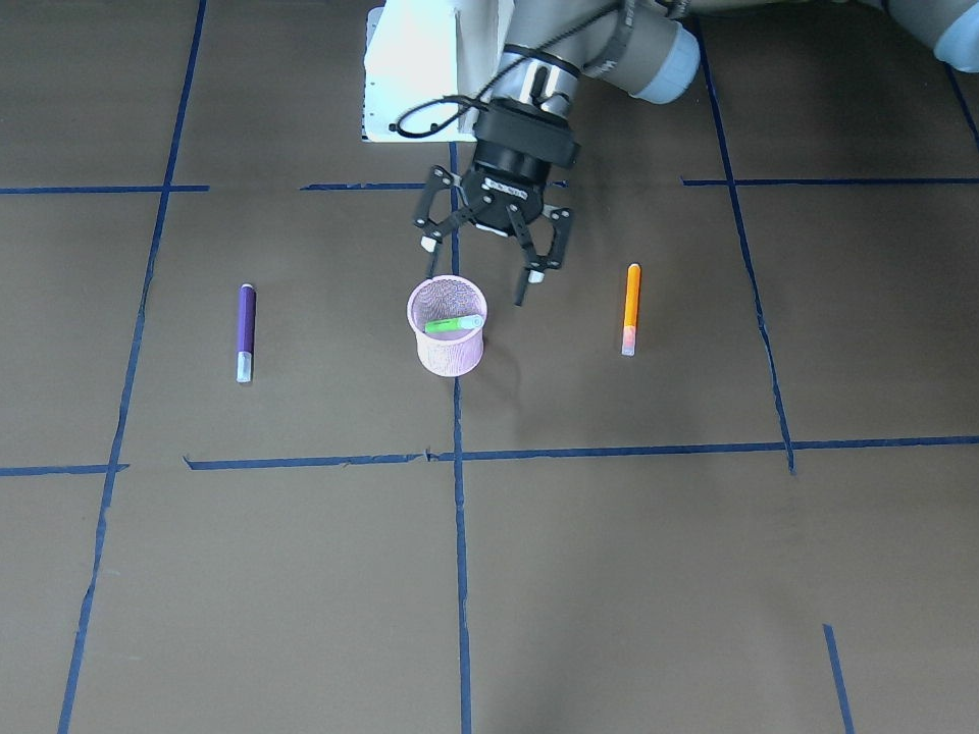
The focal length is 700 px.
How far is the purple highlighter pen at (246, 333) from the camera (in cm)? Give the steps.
Endpoints: (246, 283), (246, 383)
Actual size ≈ 13.3 cm
Size in pixels = 383 − 283 = 100 px
Distance from the camera = focal length × actual size ÷ size in pixels = 700 × 13.3 ÷ 100 = 93.1 cm
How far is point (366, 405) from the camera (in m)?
0.853
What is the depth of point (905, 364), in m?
0.914
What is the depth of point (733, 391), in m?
0.883
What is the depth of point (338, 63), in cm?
107.8
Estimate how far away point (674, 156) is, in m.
1.029
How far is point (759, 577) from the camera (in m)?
0.789
